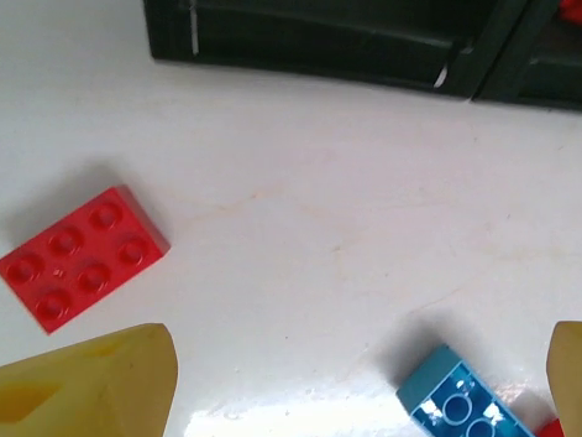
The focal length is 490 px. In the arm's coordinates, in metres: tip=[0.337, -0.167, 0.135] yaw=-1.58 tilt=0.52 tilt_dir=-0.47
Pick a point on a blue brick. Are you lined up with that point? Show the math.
Blue brick: at (444, 396)
Spot straight below the gripper: (292, 255)
Gap right in the picture ~ 0.059 m
Gap up in the picture ~ -0.057 m
Picture right, in the arm's axes = (cos(yaw), sin(yaw)) = (cos(-1.58), sin(-1.58)) = (-0.009, -1.000)
Picture up, in the arm's axes = (-sin(yaw), cos(yaw)) = (1.000, -0.009)
Move = gap right * picture right + gap up * picture up = 0.059 * (-0.009, -1.000) + (-0.057) * (1.000, -0.009) = (-0.058, -0.058) m
New position = tip + move = (0.337, -0.167) + (-0.058, -0.058) = (0.279, -0.225) m
Length of the move = sqrt((-0.058)**2 + (-0.058)**2) = 0.082 m
Lined up (within 0.02 m)? 0.082 >= 0.02, so no
